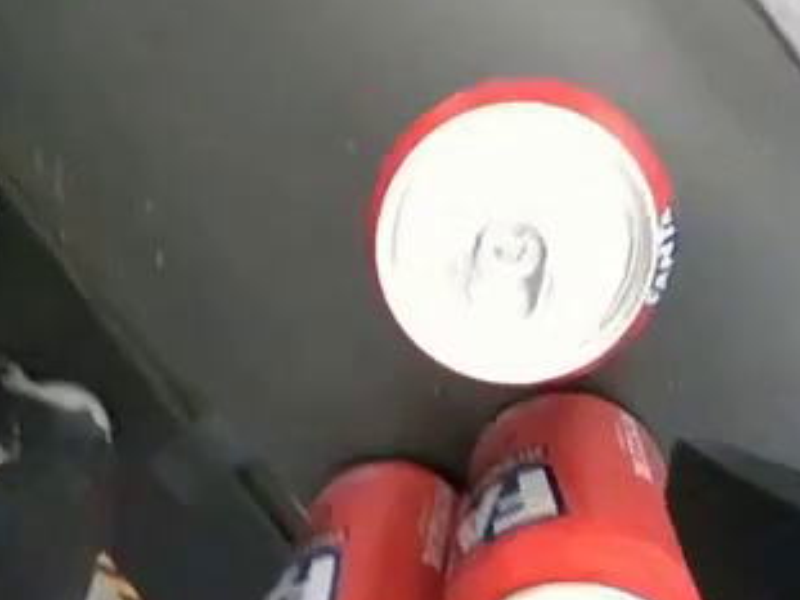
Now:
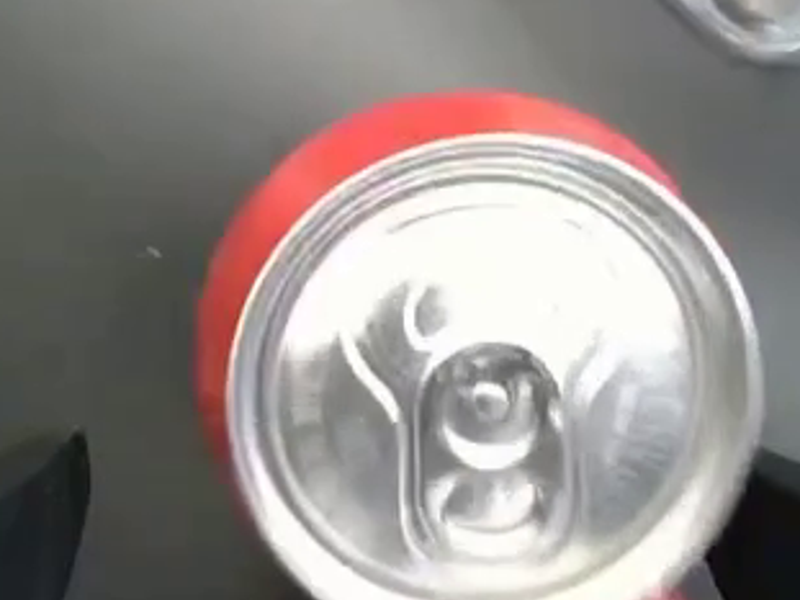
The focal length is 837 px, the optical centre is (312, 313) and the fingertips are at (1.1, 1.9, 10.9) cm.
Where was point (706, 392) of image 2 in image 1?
[635, 266]
